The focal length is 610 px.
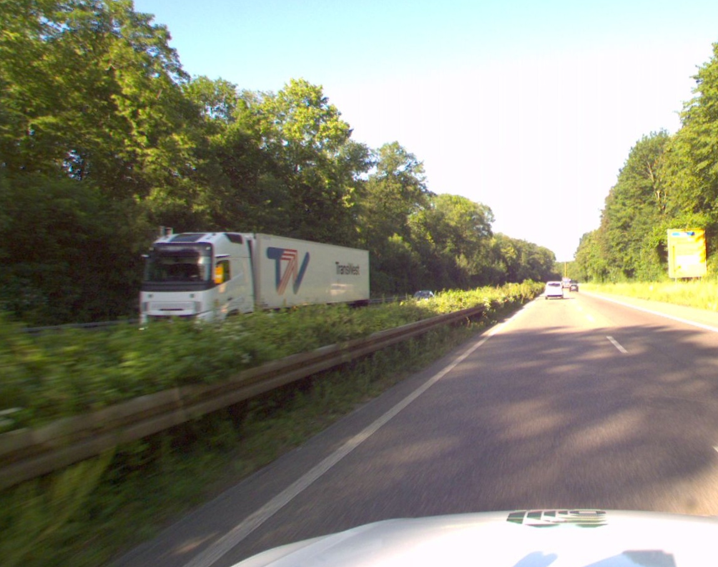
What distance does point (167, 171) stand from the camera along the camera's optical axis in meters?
43.8

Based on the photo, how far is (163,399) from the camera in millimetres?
5336

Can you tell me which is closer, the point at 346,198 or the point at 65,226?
the point at 65,226

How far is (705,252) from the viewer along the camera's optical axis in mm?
44823

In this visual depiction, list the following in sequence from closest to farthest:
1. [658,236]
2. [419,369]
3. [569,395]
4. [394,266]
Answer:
[569,395], [419,369], [658,236], [394,266]

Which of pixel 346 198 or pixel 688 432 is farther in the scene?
pixel 346 198

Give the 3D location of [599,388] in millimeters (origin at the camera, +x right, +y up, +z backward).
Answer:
(3460, -1530, -8260)

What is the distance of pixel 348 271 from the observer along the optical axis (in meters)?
34.2

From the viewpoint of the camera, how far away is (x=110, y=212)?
35636mm

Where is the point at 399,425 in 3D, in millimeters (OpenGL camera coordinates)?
(495, -1538, -6796)

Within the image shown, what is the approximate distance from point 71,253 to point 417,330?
763 inches

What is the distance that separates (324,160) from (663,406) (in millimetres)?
51484

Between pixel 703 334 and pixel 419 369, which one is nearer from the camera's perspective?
pixel 419 369

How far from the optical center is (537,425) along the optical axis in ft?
21.2

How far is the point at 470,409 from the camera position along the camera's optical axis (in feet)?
24.4

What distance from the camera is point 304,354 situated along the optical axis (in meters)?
7.84

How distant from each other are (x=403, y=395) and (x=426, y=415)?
1.49m

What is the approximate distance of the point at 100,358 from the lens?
5.35 meters

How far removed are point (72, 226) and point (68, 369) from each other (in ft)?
83.9

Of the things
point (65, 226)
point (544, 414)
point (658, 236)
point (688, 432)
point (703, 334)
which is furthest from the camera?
point (658, 236)

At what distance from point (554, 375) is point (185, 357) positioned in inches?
238

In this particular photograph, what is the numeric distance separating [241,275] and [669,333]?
15.2 metres

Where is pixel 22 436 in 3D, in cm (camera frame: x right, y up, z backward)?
(-170, -82, -400)
